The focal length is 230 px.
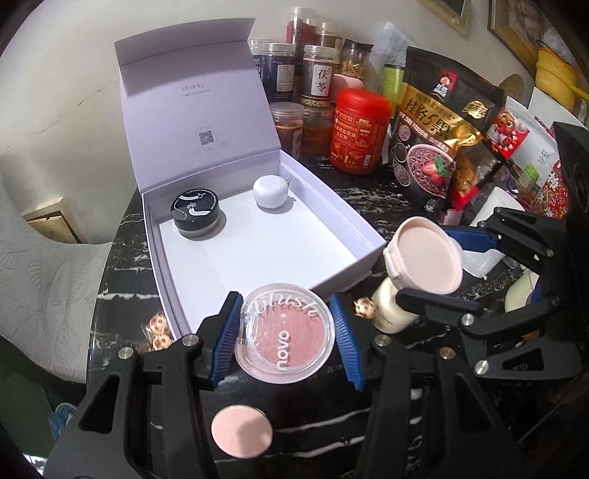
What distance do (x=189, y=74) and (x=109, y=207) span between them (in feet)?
1.75

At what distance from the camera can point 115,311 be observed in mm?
201

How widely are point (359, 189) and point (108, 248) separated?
76.9 centimetres

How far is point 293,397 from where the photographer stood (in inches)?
6.62

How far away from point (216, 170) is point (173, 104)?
0.12 metres

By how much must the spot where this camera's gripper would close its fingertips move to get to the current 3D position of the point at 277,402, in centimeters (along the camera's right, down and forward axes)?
(-0.9, 11.5, 3.4)

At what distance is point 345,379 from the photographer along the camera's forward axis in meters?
0.18

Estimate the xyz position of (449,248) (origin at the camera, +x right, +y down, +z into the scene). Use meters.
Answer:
(0.114, 0.008, 0.130)

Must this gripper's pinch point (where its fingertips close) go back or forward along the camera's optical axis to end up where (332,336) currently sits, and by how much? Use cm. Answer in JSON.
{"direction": "back", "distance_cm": 2.4}

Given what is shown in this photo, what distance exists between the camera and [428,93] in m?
0.27

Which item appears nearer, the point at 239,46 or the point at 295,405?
the point at 295,405

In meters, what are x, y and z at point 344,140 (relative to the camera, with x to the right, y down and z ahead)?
(0.100, -0.168, 0.363)

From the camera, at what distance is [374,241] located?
0.774 feet

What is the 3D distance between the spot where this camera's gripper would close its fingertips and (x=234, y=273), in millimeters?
135

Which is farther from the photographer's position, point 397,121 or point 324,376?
point 397,121

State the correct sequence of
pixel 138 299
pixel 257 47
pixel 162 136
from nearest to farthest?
pixel 138 299
pixel 162 136
pixel 257 47

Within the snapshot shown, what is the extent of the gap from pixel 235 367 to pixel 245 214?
0.20 m

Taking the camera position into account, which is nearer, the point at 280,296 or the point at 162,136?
the point at 280,296

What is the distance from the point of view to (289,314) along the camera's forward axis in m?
0.11

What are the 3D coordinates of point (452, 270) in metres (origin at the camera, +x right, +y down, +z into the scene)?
(0.109, 0.022, 0.120)

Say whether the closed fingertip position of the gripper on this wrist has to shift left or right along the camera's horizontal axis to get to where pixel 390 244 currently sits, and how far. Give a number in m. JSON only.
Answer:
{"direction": "right", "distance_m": 0.063}

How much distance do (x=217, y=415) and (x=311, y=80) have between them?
1.532ft

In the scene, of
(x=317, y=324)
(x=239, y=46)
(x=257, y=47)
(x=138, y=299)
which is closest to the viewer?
(x=317, y=324)

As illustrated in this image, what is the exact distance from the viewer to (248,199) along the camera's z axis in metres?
0.34

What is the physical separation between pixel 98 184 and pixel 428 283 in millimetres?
765

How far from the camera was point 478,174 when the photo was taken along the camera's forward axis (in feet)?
0.84

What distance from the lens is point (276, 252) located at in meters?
0.28
